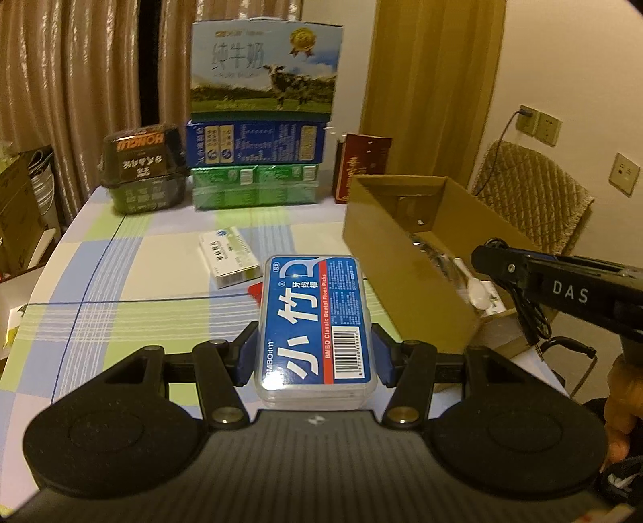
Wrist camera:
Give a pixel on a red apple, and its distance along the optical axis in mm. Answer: There isn't a red apple in this view.
Is there a red packet in view? Answer: yes
Give the pixel coordinates of a white medicine box. Answer: (232, 257)
Where in the image can you see the desk? Answer: (121, 281)
Which is nearer in depth, the spot at (333, 87) or the spot at (313, 161)? Answer: the spot at (333, 87)
How far does the spot at (70, 261) sit from the spot at (191, 142) in mm? A rough figure will do. Answer: approx. 332 mm
